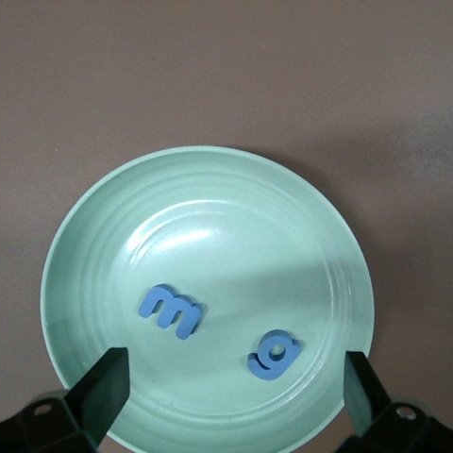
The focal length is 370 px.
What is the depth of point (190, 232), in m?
0.23
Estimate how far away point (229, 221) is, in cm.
23.2
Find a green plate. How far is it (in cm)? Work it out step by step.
Pixel: (212, 222)
Endpoints: (41, 299), (372, 299)
Size in pixels = 372 - 41 = 331 px
Actual size ~ 19.7 cm
Distance from the camera = focal length * actual size / size in pixels = 370 * 19.7 / 331 = 22.0 cm
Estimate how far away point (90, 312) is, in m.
0.24
